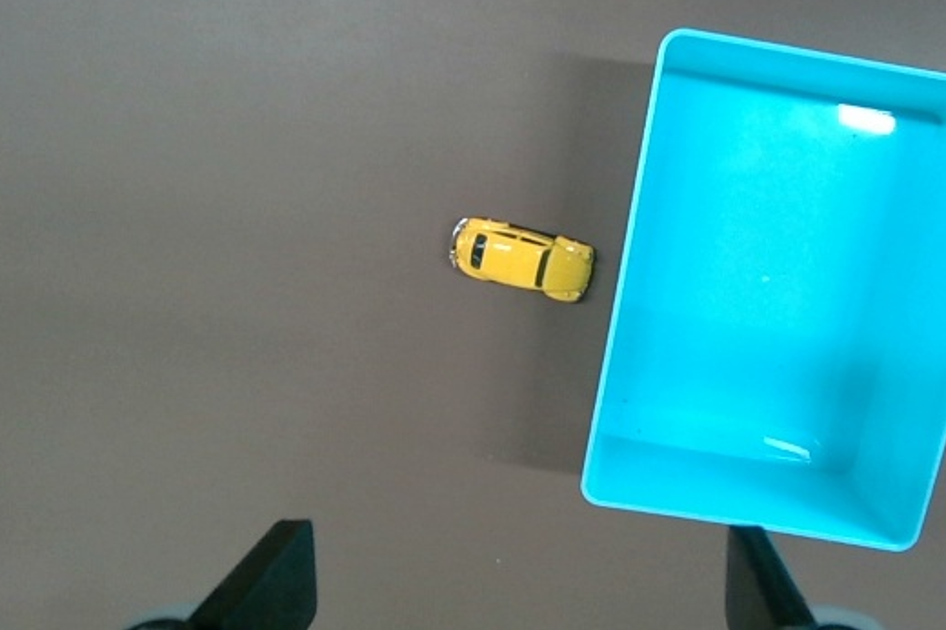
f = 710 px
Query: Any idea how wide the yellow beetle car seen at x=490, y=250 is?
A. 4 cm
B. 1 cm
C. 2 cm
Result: A.
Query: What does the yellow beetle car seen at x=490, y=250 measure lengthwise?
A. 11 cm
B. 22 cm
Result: A.
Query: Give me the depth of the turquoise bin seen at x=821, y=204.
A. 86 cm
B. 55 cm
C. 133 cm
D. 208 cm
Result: B.
